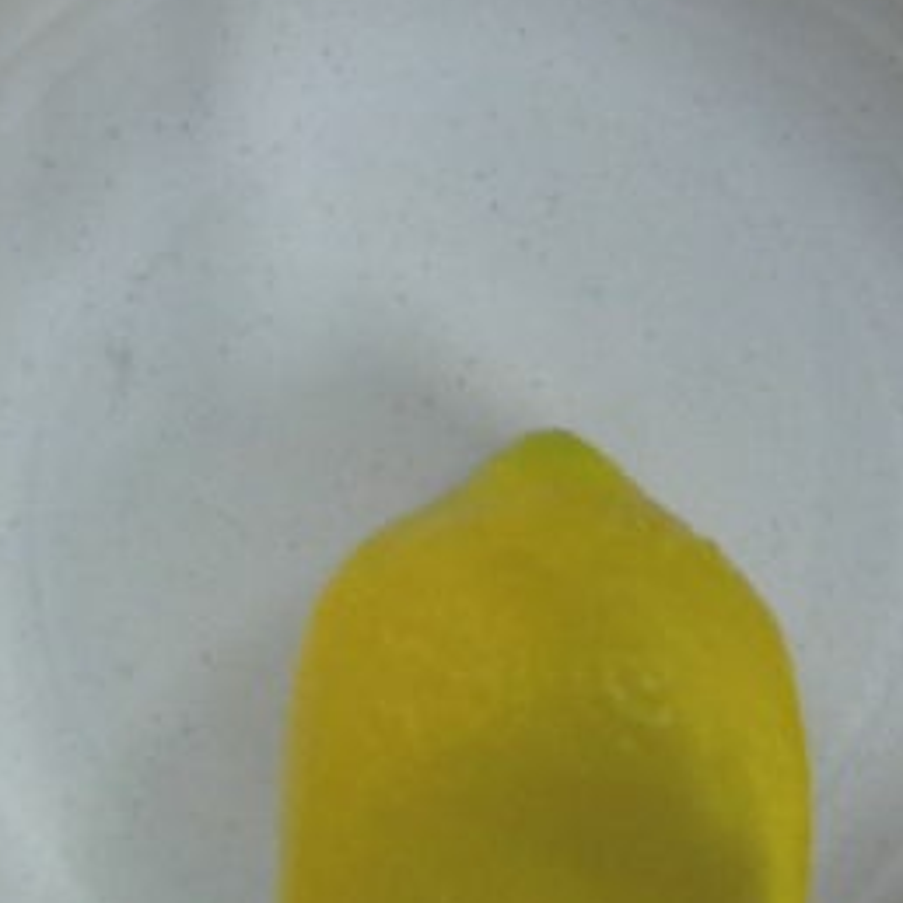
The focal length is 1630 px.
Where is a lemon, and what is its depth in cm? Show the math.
Pixel: (544, 845)
Endpoints: (280, 844), (808, 860)
Span in the image = sqrt((808 - 280)^2 + (860 - 844)^2) = 528 px
Physical span: about 5.6 cm
Distance from the camera = focal length * physical span / span in the image = 1630 * 5.6 / 528 = 17.3 cm
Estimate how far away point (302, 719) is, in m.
0.18
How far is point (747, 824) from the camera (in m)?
0.16
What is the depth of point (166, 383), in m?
0.21
